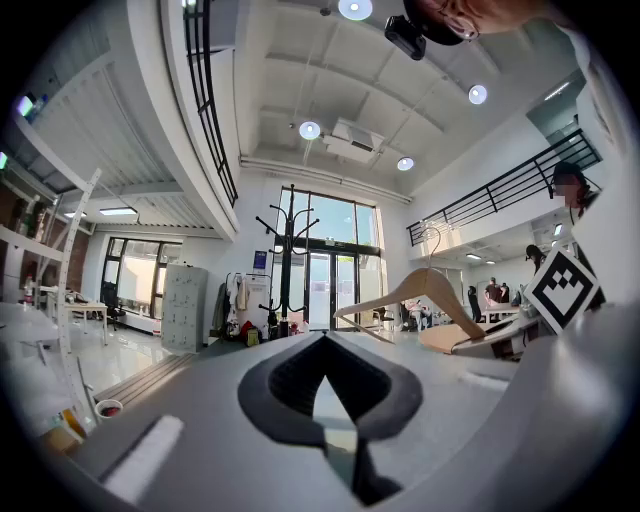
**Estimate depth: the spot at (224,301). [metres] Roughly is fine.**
2.7 m

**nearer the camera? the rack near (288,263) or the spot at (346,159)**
the rack near (288,263)

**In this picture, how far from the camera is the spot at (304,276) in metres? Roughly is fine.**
3.9 m

